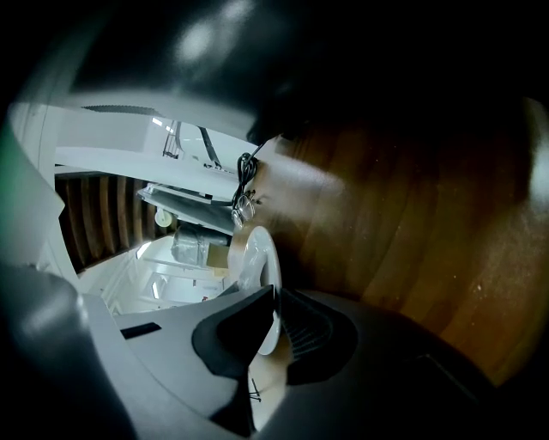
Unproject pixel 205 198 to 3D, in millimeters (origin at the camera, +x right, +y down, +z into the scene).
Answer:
(-552, -209, 930)

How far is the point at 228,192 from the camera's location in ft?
3.29

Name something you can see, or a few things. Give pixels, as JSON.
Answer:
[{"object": "plate", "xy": [258, 259]}]

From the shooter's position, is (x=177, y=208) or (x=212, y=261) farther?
(x=212, y=261)

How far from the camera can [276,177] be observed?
0.621ft

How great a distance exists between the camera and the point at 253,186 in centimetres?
31.0

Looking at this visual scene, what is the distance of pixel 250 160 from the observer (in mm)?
294

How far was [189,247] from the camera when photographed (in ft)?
5.97

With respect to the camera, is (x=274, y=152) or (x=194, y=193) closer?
(x=274, y=152)

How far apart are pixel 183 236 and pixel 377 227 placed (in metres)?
2.34

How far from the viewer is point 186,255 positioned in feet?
6.05

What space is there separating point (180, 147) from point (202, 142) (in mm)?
277

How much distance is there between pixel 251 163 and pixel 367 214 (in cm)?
30.0

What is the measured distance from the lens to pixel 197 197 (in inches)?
34.95

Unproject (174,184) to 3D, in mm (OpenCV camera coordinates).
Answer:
(-772, -308, 814)

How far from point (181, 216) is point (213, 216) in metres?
0.29

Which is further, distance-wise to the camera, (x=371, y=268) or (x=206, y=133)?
(x=206, y=133)

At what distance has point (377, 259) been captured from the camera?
0.175 feet
